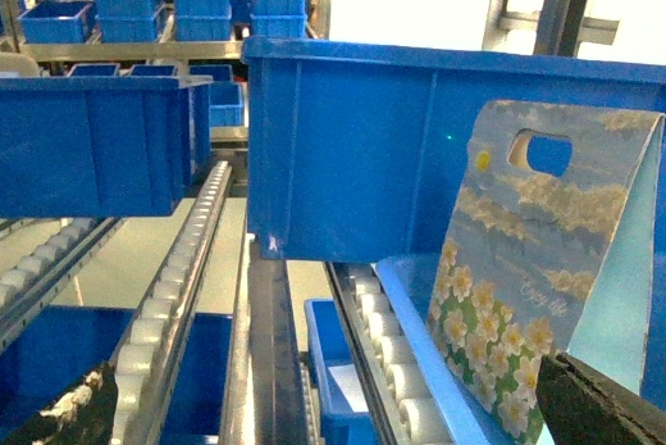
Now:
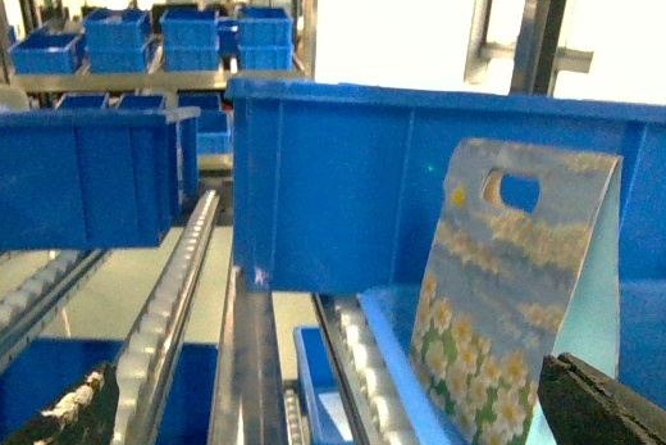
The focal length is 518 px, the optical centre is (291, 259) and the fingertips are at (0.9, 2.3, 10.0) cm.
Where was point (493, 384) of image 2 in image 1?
[515, 352]
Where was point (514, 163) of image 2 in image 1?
[544, 124]
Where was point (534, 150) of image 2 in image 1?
[567, 110]
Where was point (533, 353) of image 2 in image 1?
[559, 320]
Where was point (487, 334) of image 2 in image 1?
[510, 301]
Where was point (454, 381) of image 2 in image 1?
[473, 349]
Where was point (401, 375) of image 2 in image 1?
[419, 343]
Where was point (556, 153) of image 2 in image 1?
[591, 112]
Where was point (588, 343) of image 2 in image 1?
[618, 310]
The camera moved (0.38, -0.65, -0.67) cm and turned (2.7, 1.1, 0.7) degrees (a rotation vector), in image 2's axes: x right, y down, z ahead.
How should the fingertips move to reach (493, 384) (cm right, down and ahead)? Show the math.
Match in image 1: (515, 352)
Lens distortion: small
Corrected for the turn = (515, 352) rotated by (-2.7, -1.1, -0.7) degrees = (507, 374)
Parallax in x = 507 - 493 = 14 px
Pixels from centre = 507 - 291 = 216 px
Depth = (focal length * move right - pixels from centre * move ahead) / parallax = (518 * 0.38 - 216 * (-0.67)) / 14 = (196.84 - (-144.72)) / 14 = 341.56 / 14 = 24.4 cm
Right of the camera = (x - centre x) * depth / focal length = (493 - 291) * 24.4 / 518 = 9.5 cm
Down from the camera = (y - centre y) * depth / focal length = (384 - 259) * 24.4 / 518 = 5.9 cm
From the fingertips = (right, down, depth) - fingertips = (9.5, 5.9, 24.4) - (0.9, 2.3, 10.0) = (8.6, 3.6, 14.4) cm
If I closed now, would that point be between the fingertips? no
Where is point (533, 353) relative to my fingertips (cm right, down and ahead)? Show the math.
Match in image 1: (559, 320)
Lens distortion: small
Corrected for the turn = (559, 320) rotated by (-2.7, -1.1, -0.7) degrees = (549, 341)
Parallax in x = 549 - 533 = 16 px
Pixels from centre = 549 - 291 = 258 px
Depth = (focal length * move right - pixels from centre * move ahead) / parallax = (518 * 0.38 - 258 * (-0.67)) / 16 = (196.84 - (-172.86)) / 16 = 369.7 / 16 = 23.1 cm
Right of the camera = (x - centre x) * depth / focal length = (533 - 291) * 23.1 / 518 = 10.8 cm
Down from the camera = (y - centre y) * depth / focal length = (353 - 259) * 23.1 / 518 = 4.2 cm
From the fingertips = (right, down, depth) - fingertips = (10.8, 4.2, 23.1) - (0.9, 2.3, 10.0) = (9.9, 1.9, 13.1) cm
If I closed now, would that point be between the fingertips? no
